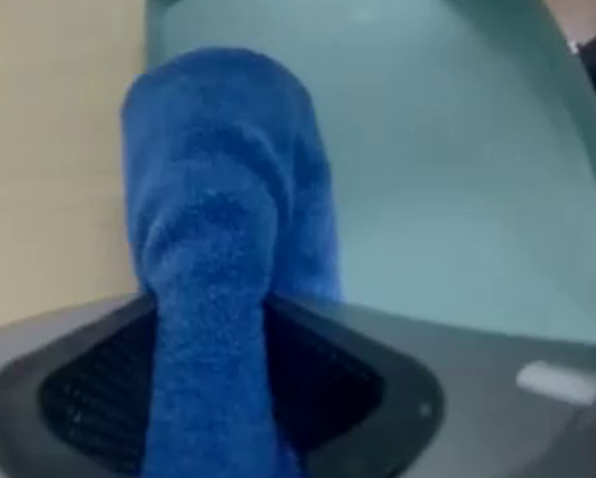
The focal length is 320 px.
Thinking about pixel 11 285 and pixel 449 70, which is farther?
pixel 449 70

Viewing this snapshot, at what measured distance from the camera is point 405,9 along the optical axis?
150 mm

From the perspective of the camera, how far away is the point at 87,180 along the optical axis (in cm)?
12.8

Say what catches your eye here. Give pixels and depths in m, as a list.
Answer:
- teal tray [464, 169]: 0.150 m
- blue cloth [222, 215]: 0.094 m

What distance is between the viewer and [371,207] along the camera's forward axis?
0.470 feet

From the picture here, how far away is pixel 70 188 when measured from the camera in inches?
4.97

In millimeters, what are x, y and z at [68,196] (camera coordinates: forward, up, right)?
(126, 15, -109)

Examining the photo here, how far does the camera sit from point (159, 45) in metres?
0.129

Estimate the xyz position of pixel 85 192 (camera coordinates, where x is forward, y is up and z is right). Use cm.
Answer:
(12.7, 1.7, -10.0)

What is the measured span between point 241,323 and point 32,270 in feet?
0.373

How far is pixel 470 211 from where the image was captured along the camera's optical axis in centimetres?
14.9

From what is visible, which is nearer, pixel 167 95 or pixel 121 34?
pixel 167 95

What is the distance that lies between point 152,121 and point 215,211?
38 millimetres

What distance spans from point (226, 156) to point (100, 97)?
0.096 m

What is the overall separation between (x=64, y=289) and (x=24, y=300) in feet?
0.083

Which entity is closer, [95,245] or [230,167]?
[230,167]

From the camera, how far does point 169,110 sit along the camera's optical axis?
0.090 metres

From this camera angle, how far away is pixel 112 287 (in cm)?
12.9
